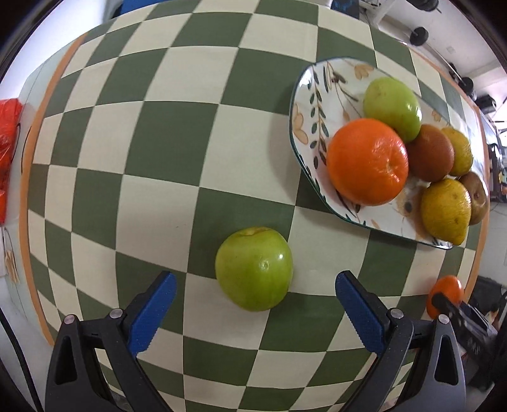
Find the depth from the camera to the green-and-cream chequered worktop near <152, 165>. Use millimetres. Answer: That's 148mm.
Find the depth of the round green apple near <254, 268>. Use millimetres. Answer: That's 109mm.
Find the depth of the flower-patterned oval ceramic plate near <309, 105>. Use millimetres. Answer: That's 131mm.
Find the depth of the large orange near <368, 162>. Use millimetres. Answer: That's 98mm.
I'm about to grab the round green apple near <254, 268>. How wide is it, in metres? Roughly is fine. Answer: I'd say 0.05m.
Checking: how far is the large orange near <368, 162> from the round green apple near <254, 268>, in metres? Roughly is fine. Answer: Close to 0.09m.
